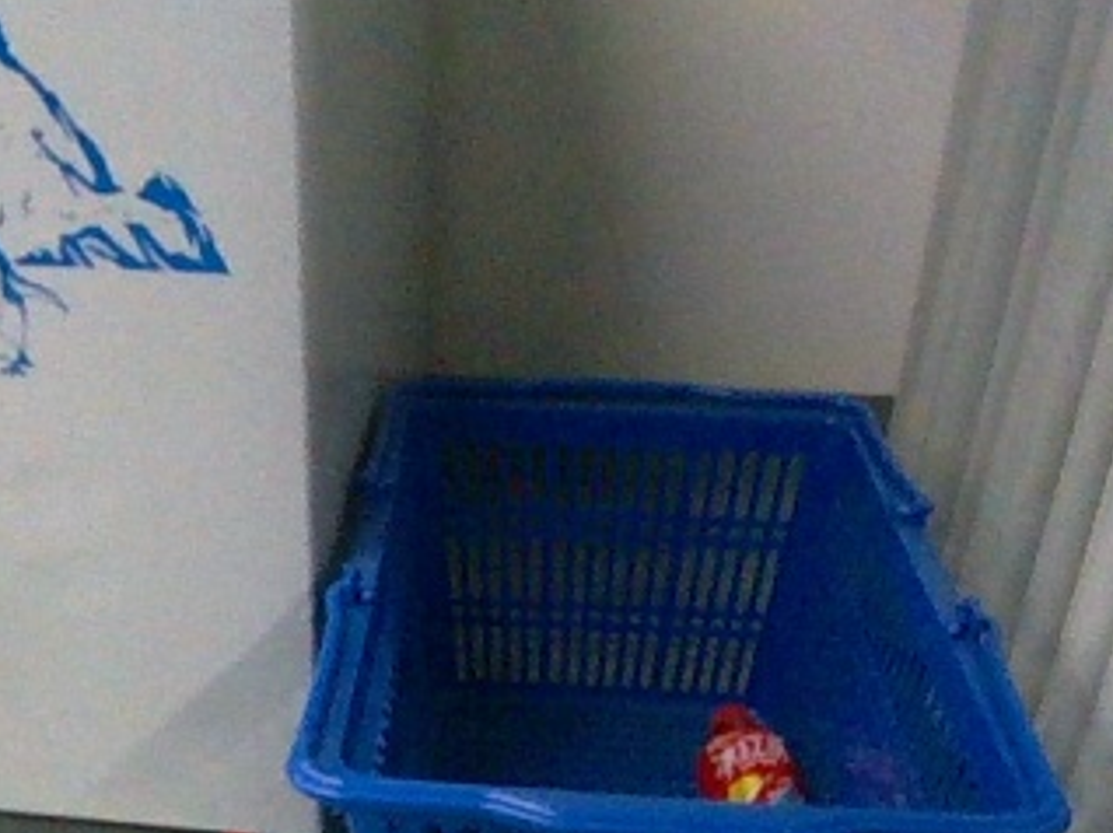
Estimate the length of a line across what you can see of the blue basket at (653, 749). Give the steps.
Real size ≈ 32.8 cm
Opposite edges: (301, 726), (1052, 776)
Size in pixels = √((1052 − 301)² + (776 − 726)²) = 753 px
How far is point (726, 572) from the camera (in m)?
1.009
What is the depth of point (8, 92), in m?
0.630
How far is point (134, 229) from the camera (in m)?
0.659
